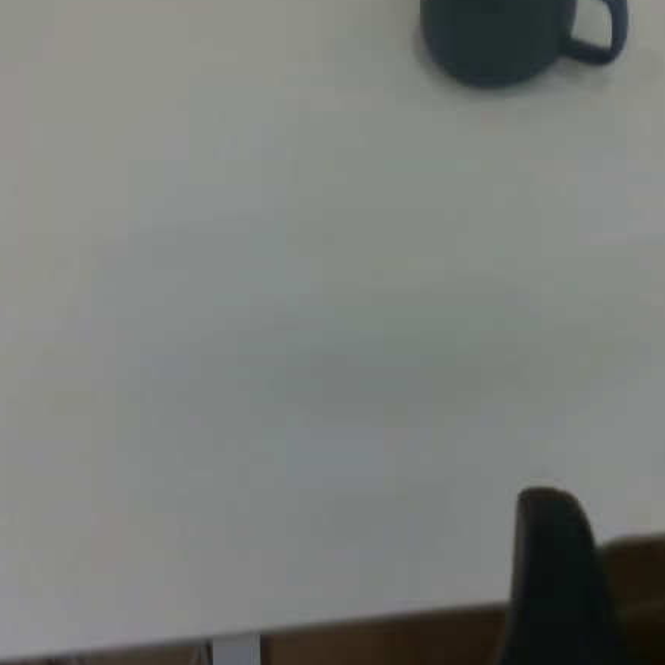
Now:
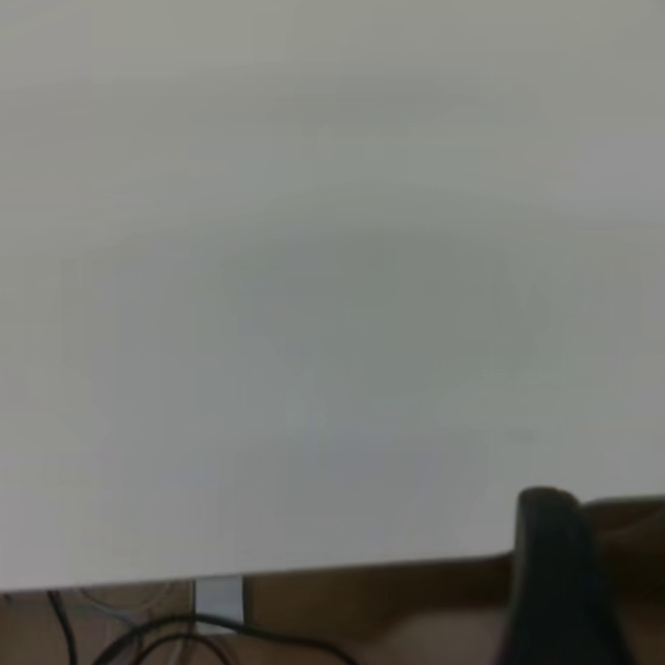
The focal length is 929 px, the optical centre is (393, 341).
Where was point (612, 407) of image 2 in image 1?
[627, 438]
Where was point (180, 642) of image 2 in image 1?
out of view
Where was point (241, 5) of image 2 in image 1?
[239, 67]
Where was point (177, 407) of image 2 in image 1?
[182, 456]
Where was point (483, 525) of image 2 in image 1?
[500, 565]
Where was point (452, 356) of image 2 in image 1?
[460, 394]
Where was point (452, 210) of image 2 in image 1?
[453, 251]
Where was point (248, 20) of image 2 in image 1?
[247, 81]
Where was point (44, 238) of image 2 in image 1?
[49, 296]
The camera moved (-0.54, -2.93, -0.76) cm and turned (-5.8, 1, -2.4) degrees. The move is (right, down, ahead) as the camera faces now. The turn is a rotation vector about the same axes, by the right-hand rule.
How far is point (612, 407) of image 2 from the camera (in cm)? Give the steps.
Match in image 1: (627, 438)
Lens distortion: small
Without the rotation = (627, 438) rotated by (5.8, -1, 2.4) degrees = (606, 353)
Disparity in y = 353 - 407 = -54 px
Pixels from centre = 353 - 341 = 12 px
Depth = (focal length * move down - pixels from centre * move ahead) / disparity = (929 * (-2.93) - 12 * (-0.76)) / (-54) = (-2721.97 - (-9.12)) / (-54) = -2712.85 / (-54) = 50.2 cm
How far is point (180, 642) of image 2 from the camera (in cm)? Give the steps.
Match in image 1: out of view, so can't triangulate
Estimated depth ~ 123.3 cm
